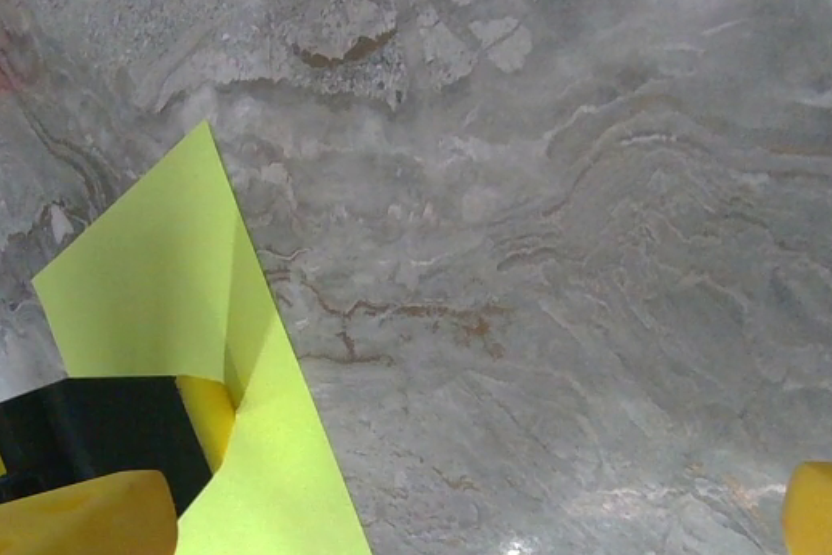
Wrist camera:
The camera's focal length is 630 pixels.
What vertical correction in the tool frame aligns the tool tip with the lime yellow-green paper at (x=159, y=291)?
4.8 cm down.

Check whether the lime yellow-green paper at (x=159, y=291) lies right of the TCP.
Nope.

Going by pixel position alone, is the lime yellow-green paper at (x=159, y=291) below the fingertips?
Nope.

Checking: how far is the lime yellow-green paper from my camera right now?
25.4 cm.

